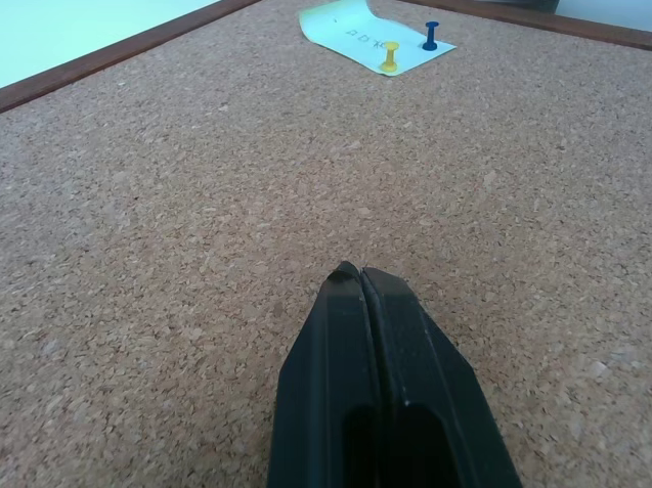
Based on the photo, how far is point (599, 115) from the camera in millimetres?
163

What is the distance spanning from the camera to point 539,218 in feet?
0.408

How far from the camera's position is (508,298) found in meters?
0.105

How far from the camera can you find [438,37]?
216 millimetres

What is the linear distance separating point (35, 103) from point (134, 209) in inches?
3.80

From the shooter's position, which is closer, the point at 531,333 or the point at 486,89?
the point at 531,333

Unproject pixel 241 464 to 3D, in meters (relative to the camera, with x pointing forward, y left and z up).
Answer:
(0.080, 0.017, -0.044)

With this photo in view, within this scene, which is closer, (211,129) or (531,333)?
(531,333)

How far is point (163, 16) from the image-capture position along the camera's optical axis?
26.4cm

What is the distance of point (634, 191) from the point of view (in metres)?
0.132

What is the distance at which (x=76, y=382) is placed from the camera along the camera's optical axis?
0.301 ft

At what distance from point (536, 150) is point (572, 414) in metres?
0.097

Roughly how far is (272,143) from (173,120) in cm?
4.6

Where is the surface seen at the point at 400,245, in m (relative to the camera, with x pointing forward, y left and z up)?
(0.118, -0.022, 0.000)

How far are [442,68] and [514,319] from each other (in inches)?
5.45

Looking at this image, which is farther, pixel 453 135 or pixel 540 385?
pixel 453 135

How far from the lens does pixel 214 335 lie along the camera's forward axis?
99mm
